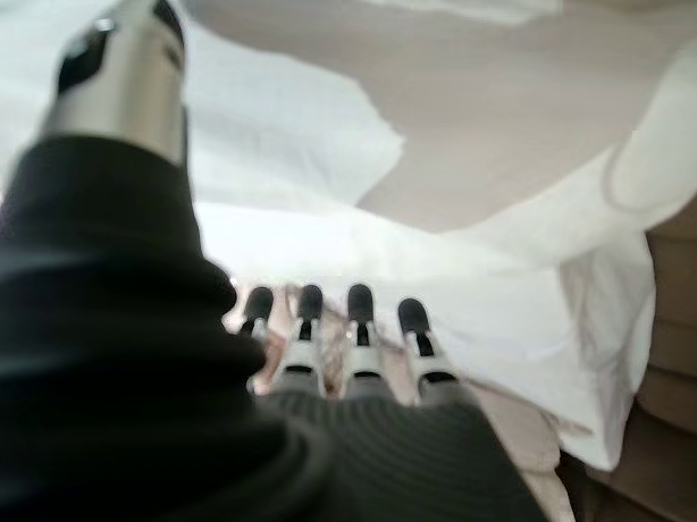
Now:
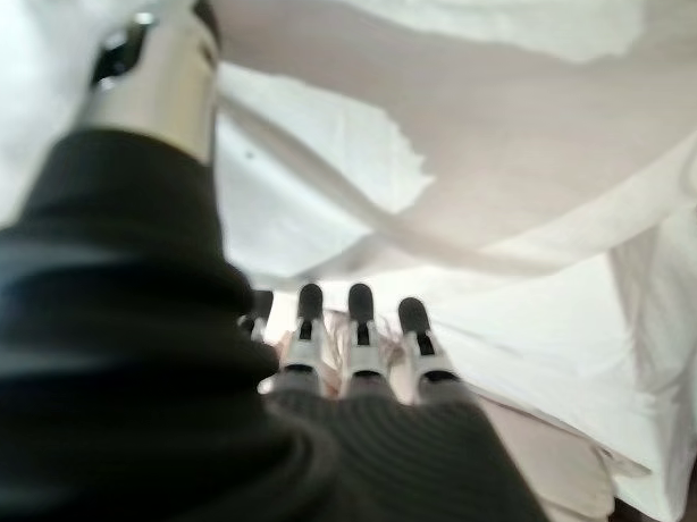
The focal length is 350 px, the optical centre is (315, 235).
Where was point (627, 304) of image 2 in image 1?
[572, 297]
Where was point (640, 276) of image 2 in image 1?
[584, 270]
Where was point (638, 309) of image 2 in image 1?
[582, 300]
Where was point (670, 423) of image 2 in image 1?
[609, 393]
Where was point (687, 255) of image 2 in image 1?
[626, 245]
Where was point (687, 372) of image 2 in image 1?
[624, 349]
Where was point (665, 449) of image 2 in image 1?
[605, 414]
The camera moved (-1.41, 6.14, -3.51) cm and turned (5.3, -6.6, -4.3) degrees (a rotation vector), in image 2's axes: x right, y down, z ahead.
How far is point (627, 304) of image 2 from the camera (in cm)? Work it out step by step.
Match in image 1: (572, 297)
Lens distortion: too large to triangulate
Estimated depth ≈ 44.8 cm
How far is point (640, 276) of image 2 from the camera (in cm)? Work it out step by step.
Match in image 1: (584, 270)
Lens distortion: too large to triangulate
Estimated depth ≈ 44.1 cm
